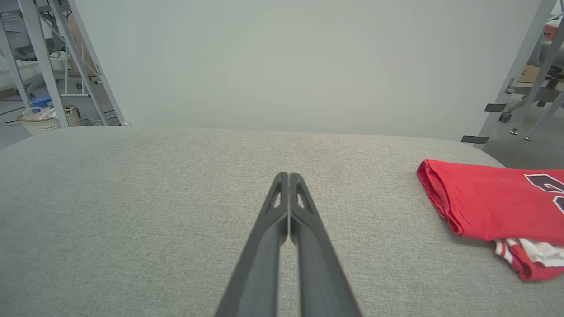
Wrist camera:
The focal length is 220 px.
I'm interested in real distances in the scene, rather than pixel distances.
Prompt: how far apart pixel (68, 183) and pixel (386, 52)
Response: The straight-line distance between pixel (68, 183) and pixel (386, 52) is 68.8cm.

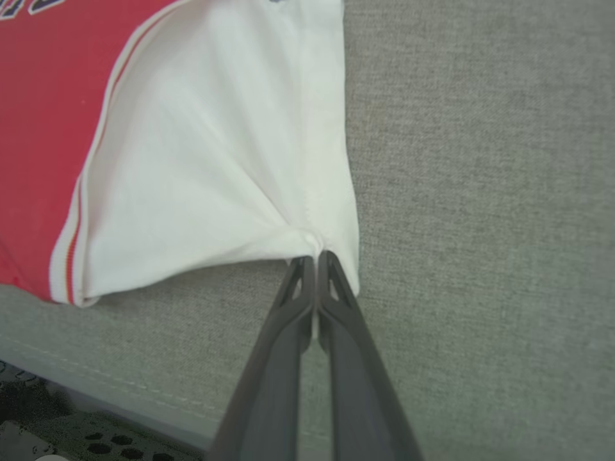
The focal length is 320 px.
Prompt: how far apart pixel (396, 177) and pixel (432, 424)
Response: The straight-line distance between pixel (396, 177) and pixel (432, 424) is 8.4cm.

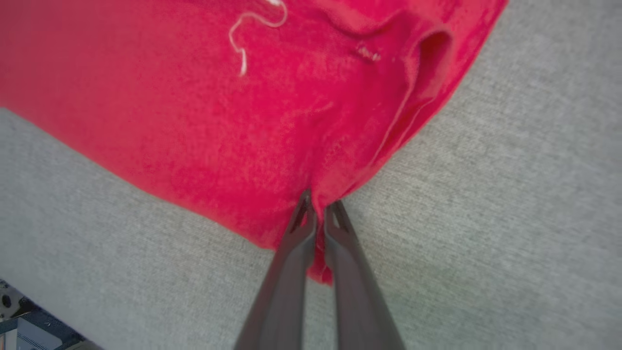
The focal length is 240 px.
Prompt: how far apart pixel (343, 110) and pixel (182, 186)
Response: The straight-line distance between pixel (343, 110) and pixel (182, 186) is 7.7cm.

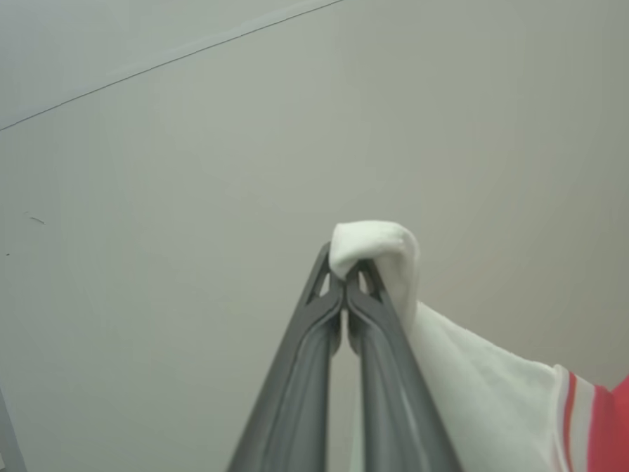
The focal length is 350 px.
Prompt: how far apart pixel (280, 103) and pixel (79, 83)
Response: The straight-line distance between pixel (280, 103) and pixel (79, 83) is 27.5cm.

